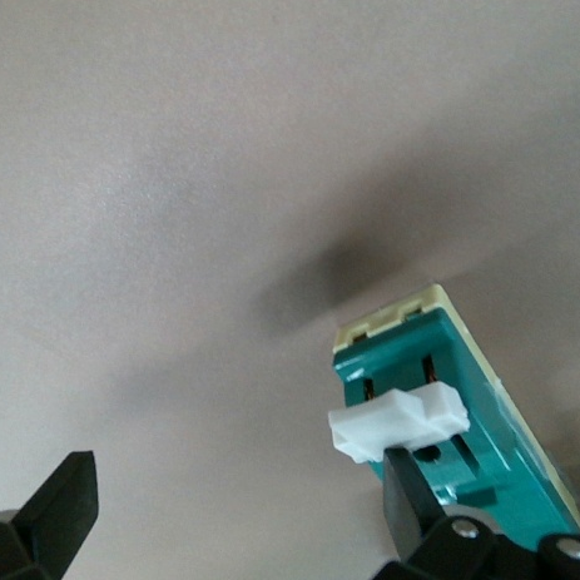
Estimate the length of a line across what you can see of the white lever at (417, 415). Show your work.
True size ≈ 4.0 cm
Edge pixels: (334, 442), (462, 401)
Size in pixels = √((462 − 334)² + (442 − 401)²) = 134 px
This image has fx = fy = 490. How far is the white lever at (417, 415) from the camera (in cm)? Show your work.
Distance from the camera = focal length × true size ÷ size in pixels = 490 × 4.0 ÷ 134 = 14.6 cm
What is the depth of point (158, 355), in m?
0.22
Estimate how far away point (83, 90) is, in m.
0.17
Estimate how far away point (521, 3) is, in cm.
13.3
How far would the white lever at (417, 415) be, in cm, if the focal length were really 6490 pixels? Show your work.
Distance from the camera = focal length × true size ÷ size in pixels = 6490 × 4.0 ÷ 134 = 193.7 cm
